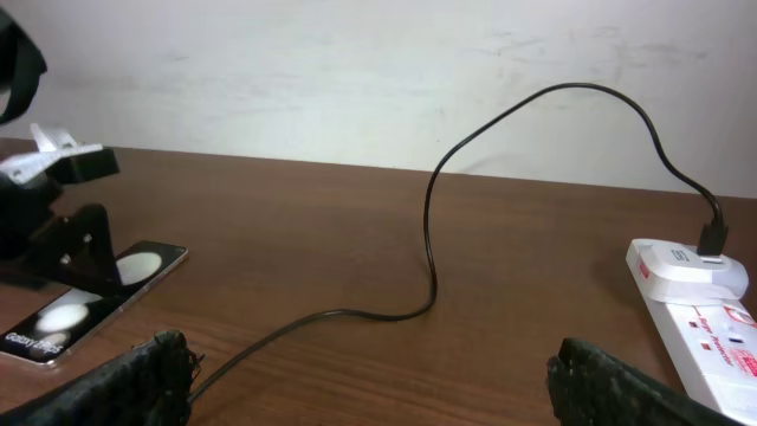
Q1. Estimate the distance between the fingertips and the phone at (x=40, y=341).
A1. Around 37 centimeters, I'd say.

